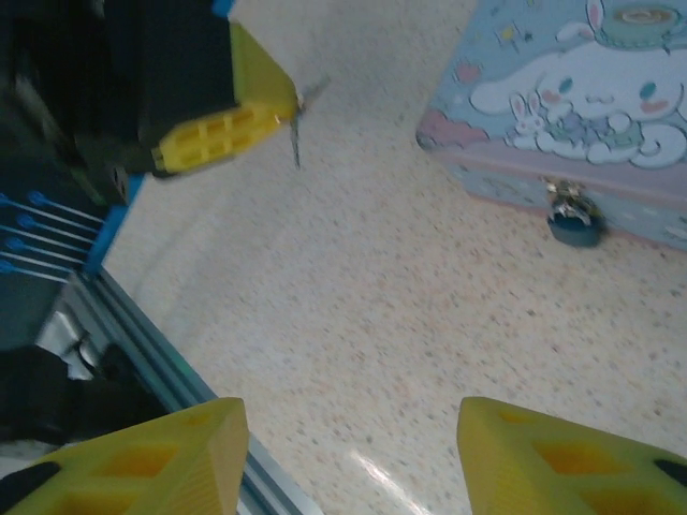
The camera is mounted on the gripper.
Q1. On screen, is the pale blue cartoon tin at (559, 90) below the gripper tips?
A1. no

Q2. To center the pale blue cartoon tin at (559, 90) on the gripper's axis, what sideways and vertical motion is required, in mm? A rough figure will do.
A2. 103 millimeters to the right and 57 millimeters up

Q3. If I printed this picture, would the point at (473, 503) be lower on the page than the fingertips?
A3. yes

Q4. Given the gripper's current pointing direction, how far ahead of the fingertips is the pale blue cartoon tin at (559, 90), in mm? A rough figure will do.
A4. about 152 millimeters

